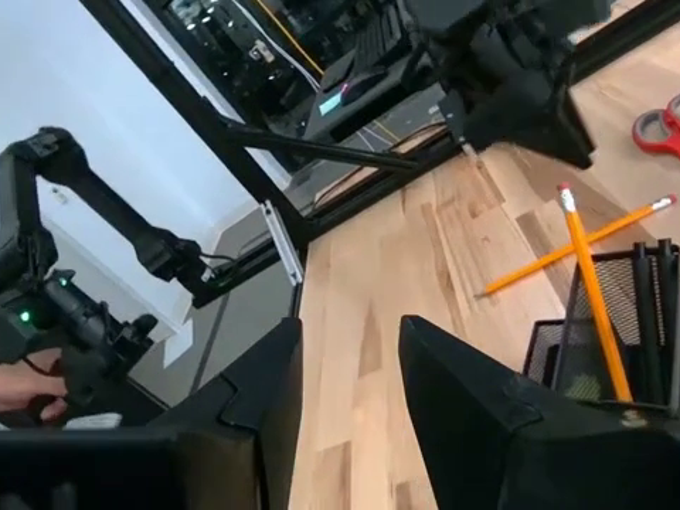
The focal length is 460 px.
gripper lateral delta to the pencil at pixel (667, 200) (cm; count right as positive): +30.5
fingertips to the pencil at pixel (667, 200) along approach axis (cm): 30.3
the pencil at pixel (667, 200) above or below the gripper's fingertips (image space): above
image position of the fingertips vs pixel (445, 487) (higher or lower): higher
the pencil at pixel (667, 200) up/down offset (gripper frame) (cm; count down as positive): +4.1
